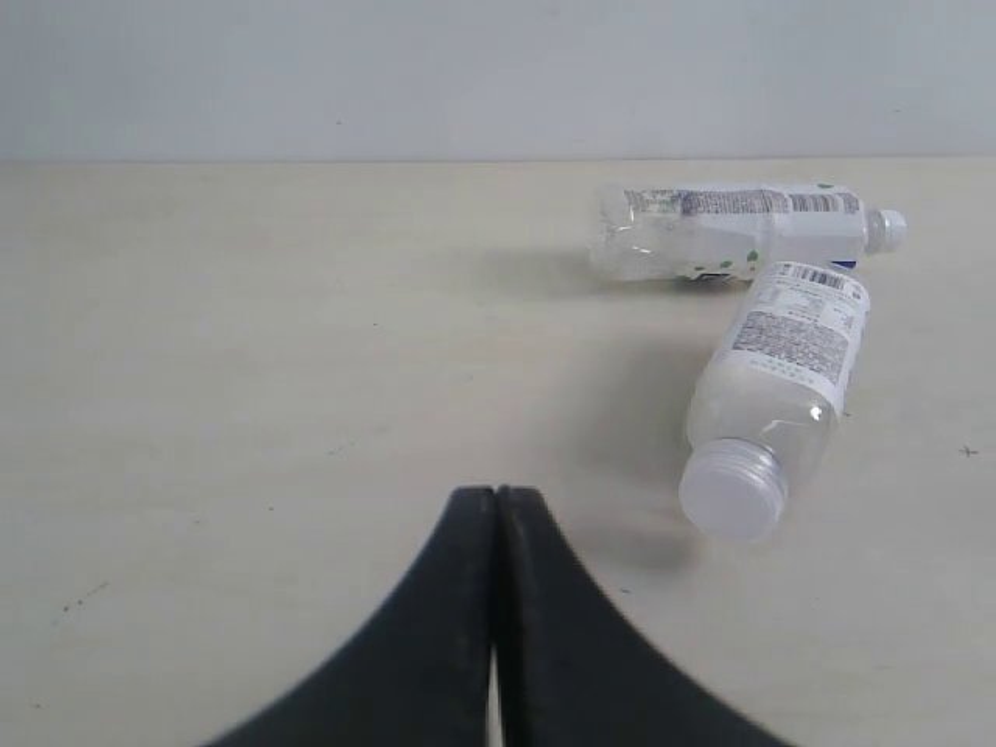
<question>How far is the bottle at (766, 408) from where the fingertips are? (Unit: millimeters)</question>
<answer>238</answer>
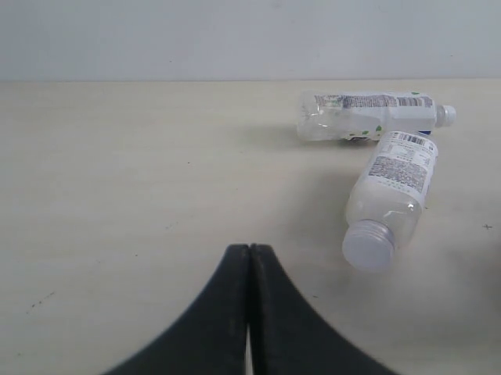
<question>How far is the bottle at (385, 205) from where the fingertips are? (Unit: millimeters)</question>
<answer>238</answer>
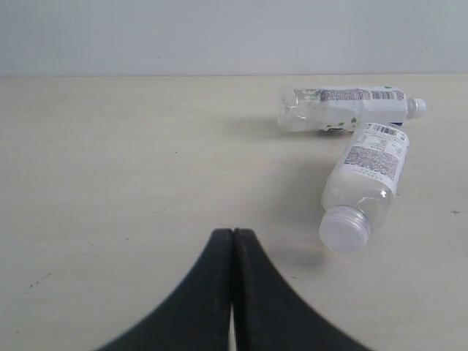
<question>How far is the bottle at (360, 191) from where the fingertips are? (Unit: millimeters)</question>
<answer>238</answer>
